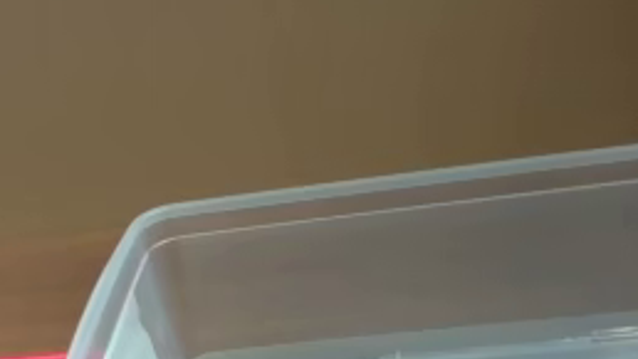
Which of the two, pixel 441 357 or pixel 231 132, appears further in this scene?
pixel 231 132

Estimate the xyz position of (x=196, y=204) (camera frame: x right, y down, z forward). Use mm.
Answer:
(-61, 12, 389)

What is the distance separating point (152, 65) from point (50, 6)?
8.4 centimetres

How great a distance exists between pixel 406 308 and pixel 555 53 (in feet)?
0.852

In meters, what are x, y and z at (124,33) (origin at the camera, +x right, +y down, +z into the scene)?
(-0.143, -0.106, 0.581)

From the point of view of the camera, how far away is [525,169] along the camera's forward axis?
1.287ft

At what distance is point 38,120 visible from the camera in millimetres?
604

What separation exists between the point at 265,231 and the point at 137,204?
269mm

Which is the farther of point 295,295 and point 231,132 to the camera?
point 231,132

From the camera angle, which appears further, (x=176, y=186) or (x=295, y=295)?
(x=176, y=186)

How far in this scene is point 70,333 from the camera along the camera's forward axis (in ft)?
1.605

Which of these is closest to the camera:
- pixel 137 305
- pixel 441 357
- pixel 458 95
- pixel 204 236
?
pixel 137 305

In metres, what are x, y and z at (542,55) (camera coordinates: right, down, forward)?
(0.155, -0.086, 0.597)

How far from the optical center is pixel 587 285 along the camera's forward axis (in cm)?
41.8

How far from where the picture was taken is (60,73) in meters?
0.591

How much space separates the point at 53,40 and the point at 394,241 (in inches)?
12.68

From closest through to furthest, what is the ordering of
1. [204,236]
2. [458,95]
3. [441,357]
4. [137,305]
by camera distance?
[137,305], [204,236], [441,357], [458,95]

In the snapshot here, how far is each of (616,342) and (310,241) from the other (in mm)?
162

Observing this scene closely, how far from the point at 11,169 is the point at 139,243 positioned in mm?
304

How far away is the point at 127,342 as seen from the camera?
12.78 inches

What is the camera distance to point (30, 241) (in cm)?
62.2

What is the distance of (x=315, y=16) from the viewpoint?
0.581 m

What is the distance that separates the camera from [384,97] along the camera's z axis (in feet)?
1.988
